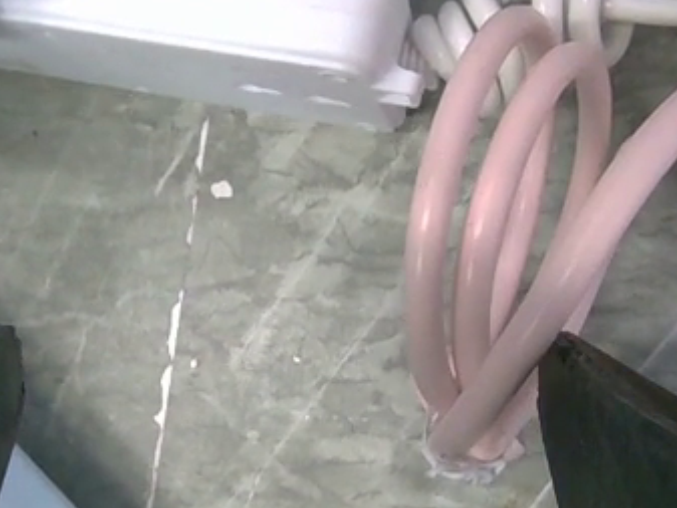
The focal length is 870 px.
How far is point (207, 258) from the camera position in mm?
288

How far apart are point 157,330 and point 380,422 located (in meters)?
0.082

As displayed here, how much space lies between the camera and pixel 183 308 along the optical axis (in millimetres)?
293

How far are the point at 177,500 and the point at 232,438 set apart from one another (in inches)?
1.31

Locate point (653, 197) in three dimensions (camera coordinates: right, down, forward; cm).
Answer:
(9.1, -1.6, 25.6)

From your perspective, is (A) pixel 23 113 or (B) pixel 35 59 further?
(A) pixel 23 113

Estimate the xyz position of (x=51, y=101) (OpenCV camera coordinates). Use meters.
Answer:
(-0.096, -0.051, 0.287)

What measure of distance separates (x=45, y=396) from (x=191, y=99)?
12.3 centimetres

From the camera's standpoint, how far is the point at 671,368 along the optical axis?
0.265m

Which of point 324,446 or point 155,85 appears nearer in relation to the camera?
point 155,85

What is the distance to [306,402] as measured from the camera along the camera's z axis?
29.1cm

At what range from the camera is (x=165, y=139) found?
28.2 cm

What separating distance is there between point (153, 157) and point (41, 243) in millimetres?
53

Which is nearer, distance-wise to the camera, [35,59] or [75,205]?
[35,59]

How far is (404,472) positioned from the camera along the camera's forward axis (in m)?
0.290

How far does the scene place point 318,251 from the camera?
0.918 feet

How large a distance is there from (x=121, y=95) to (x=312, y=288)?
8.9 centimetres

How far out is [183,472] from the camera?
1.007ft

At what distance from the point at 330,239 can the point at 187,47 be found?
95 mm

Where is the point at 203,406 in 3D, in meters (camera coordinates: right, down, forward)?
(-0.047, 0.052, 0.299)

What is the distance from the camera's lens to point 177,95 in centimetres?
27.1
